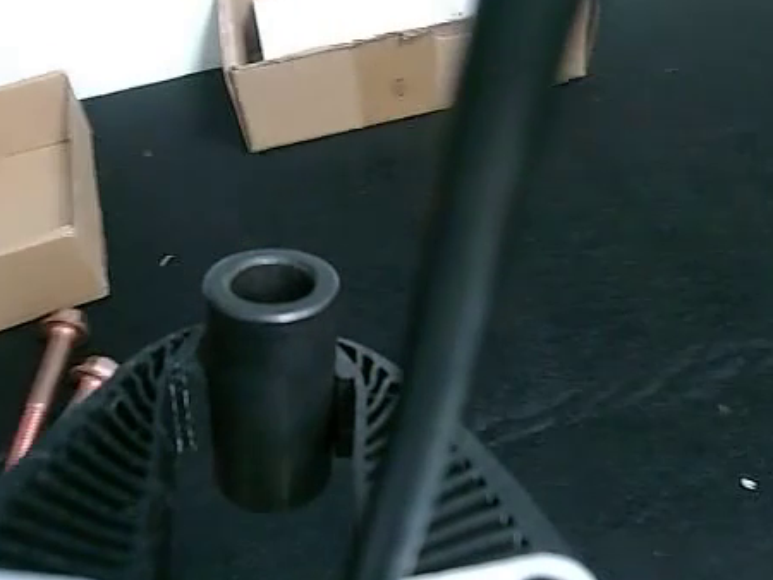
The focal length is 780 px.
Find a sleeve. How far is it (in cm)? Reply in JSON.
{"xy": [268, 325], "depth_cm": 10.1}
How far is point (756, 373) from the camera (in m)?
0.249
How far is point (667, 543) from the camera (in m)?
0.218
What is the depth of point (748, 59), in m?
0.370
